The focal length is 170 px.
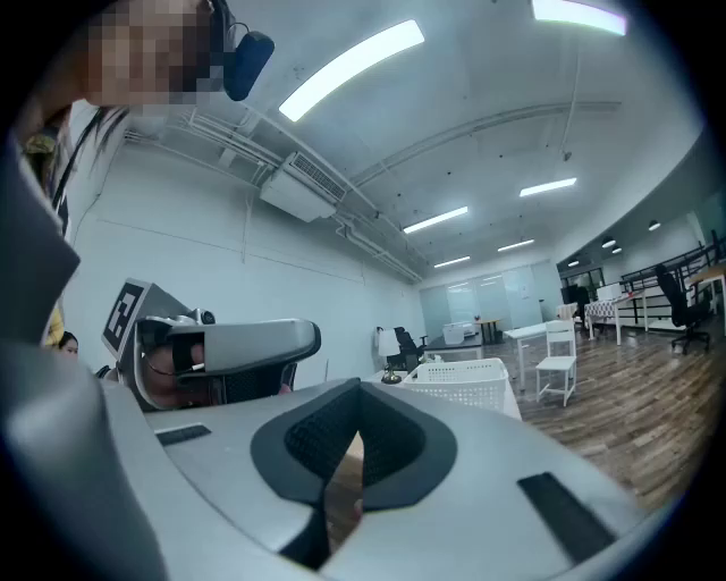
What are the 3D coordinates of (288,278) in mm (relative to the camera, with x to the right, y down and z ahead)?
(-1009, -137, 2215)

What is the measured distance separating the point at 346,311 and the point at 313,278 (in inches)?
34.99

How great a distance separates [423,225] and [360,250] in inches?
65.26

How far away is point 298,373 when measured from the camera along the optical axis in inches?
78.38

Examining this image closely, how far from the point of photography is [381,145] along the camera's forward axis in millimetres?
1899

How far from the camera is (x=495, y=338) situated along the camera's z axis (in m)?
4.697

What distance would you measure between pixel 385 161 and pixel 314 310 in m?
2.415

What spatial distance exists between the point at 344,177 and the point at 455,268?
214.13 inches

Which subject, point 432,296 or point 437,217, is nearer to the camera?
point 437,217

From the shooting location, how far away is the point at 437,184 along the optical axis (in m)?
2.917

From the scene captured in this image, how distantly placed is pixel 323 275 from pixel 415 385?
248.6 cm

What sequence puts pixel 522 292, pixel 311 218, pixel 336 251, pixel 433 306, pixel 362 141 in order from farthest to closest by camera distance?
1. pixel 433 306
2. pixel 522 292
3. pixel 336 251
4. pixel 311 218
5. pixel 362 141

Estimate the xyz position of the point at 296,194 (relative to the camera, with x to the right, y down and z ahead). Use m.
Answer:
(-0.823, -1.169, 1.891)

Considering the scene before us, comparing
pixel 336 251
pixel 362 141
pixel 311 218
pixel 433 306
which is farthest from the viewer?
pixel 433 306

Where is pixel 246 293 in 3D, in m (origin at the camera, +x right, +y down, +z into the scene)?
(-1.293, 0.052, 1.691)

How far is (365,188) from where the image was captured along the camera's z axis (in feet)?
9.521

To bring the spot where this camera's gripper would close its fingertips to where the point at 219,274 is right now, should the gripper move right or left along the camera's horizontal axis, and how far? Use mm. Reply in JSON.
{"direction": "left", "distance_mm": 1479}

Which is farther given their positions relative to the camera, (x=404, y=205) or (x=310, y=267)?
(x=404, y=205)

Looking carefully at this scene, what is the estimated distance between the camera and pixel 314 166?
168.6 centimetres

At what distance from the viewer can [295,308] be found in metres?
2.211

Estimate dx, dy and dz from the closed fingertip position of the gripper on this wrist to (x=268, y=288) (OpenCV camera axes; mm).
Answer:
(-1147, -52, 1825)

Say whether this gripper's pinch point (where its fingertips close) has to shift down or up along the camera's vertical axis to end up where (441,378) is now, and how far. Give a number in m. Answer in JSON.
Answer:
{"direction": "down", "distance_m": 0.358}

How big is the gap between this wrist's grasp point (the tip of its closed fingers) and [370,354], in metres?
3.547

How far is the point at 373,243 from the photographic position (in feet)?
10.871

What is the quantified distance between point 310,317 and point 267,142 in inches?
95.84

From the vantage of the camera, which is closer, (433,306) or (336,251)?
(336,251)

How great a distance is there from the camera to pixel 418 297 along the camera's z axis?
668.7cm
